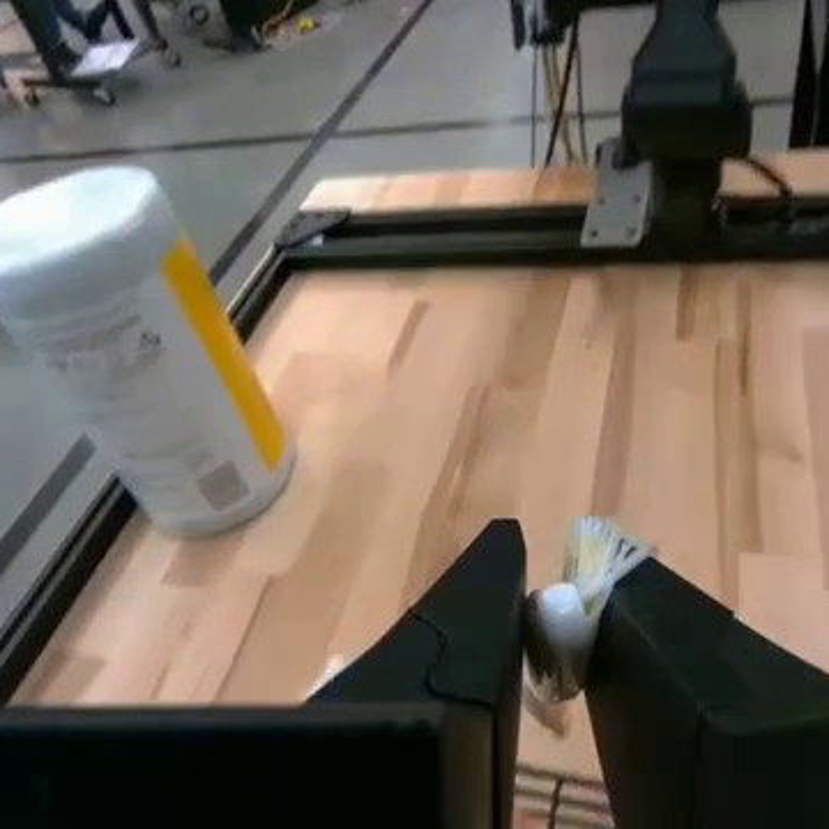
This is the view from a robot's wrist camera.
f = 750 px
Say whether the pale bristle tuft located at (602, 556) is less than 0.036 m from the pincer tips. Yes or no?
Yes
